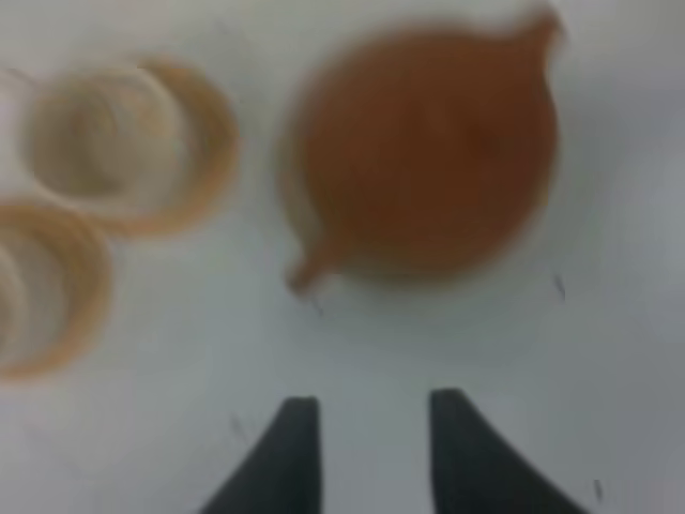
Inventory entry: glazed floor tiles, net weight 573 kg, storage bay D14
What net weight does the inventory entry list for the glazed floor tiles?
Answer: 573 kg
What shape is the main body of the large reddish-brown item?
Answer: Its main body is roughly round.
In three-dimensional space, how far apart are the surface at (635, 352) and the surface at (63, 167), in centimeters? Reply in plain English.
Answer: Around 22.5 cm, point to point.
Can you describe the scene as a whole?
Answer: A blurry view looks down on a pale surface holding a large reddish-brown item with two projections on opposite sides. To its left are two pale cup-like items with tan borders, one of them cut off by the edge of the photo. Two dark gripper fingers reach in from the bottom.
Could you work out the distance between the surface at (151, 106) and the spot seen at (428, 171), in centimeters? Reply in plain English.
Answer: roughly 9.8 cm
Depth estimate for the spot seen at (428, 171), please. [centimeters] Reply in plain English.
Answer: The spot seen at (428, 171) sits about 19.5 cm away.
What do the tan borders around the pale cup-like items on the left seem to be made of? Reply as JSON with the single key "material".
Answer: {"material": "wood"}
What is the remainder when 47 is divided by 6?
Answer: The remainder is 5
